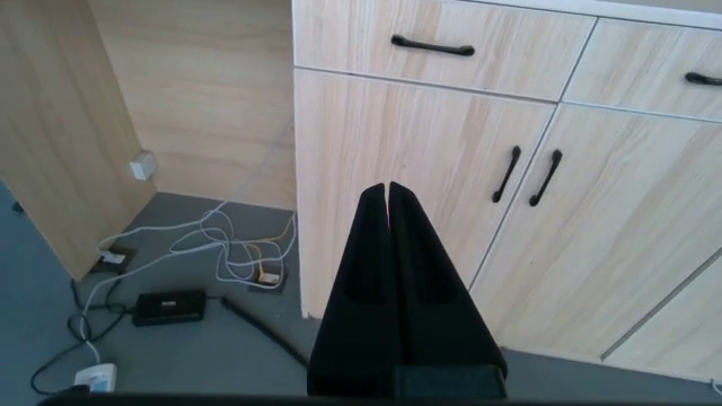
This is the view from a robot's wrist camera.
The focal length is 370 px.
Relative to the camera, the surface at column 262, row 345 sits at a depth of 1.102 m.
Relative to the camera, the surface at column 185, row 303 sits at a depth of 1.141 m.
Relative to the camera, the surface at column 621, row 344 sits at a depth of 1.014 m.
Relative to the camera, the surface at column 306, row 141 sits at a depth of 0.700 m.
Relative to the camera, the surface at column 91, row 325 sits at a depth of 1.111 m.
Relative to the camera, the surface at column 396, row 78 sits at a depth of 0.597 m.
